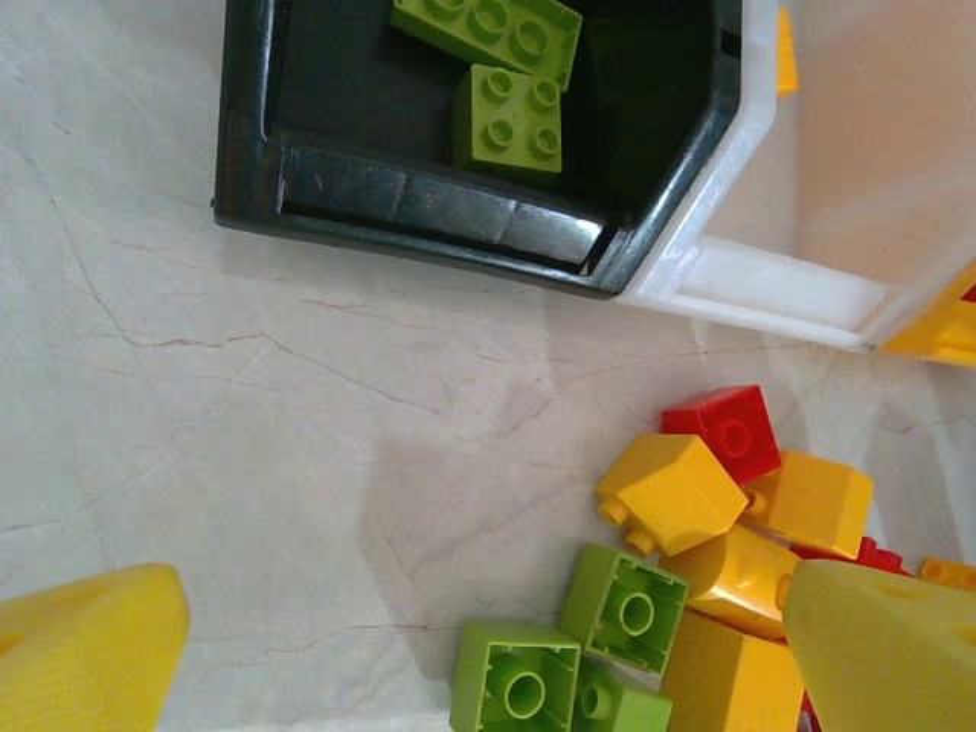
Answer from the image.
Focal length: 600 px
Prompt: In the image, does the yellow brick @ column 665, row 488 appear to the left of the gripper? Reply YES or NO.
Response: NO

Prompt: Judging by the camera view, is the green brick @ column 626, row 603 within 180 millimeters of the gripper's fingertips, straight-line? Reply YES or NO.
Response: YES

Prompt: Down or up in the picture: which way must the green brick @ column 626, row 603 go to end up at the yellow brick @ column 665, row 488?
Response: up

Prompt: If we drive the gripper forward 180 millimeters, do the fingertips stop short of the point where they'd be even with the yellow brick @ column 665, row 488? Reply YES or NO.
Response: NO

